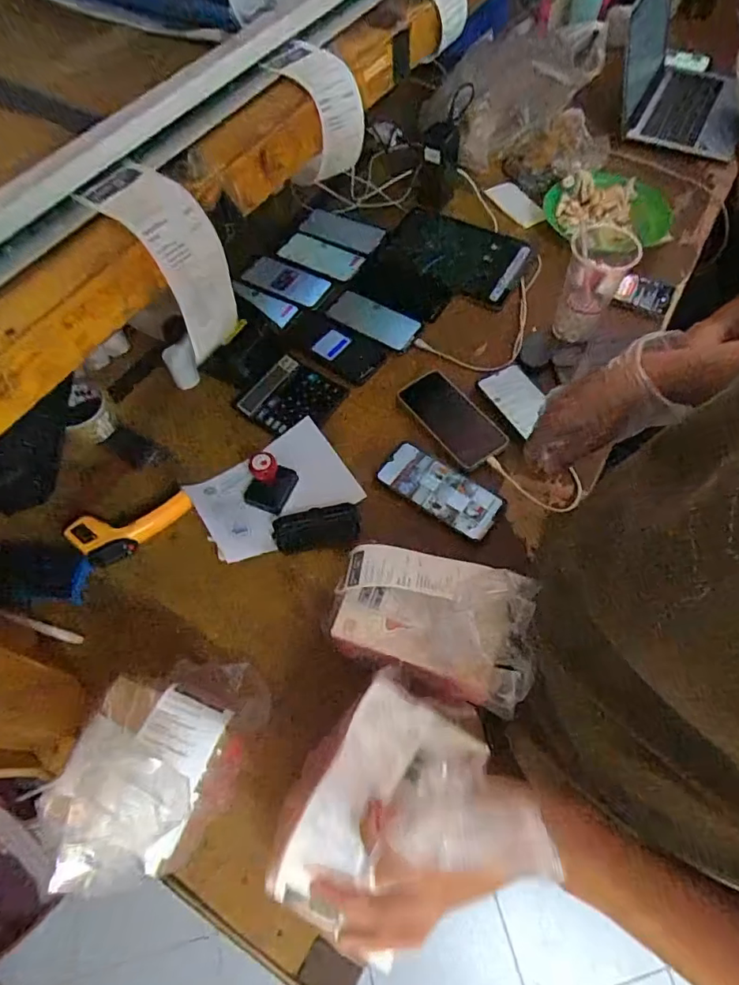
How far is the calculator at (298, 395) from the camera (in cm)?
78.3
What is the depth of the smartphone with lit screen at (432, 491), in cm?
70.7
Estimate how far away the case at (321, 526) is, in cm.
68.0
